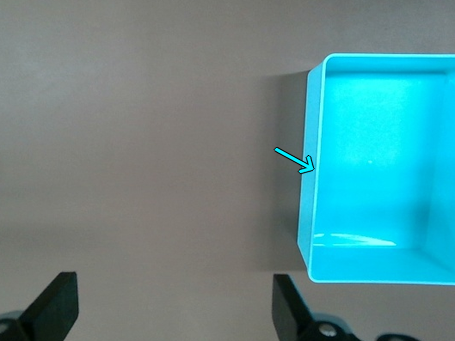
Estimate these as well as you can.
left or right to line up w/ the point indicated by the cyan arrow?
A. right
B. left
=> A.
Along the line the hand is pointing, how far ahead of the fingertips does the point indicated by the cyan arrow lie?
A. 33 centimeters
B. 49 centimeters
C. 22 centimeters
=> A.
